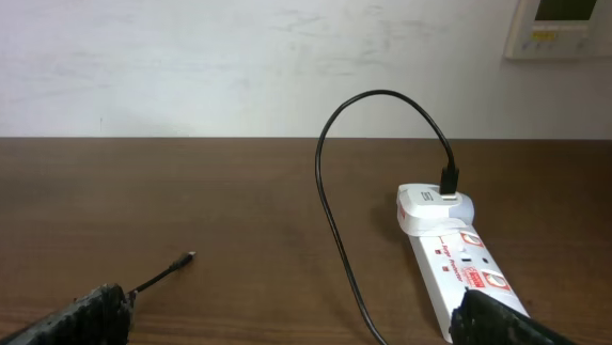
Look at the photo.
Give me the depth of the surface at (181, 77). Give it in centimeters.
~57.5 centimeters.

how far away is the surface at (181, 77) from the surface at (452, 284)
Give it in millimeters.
~504 millimeters.

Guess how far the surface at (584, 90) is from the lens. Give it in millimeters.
~583 millimeters.

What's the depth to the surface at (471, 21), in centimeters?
~53.0 centimeters.

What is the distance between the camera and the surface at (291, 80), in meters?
~0.578 meters.

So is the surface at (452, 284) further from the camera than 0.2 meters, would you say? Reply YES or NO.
YES.

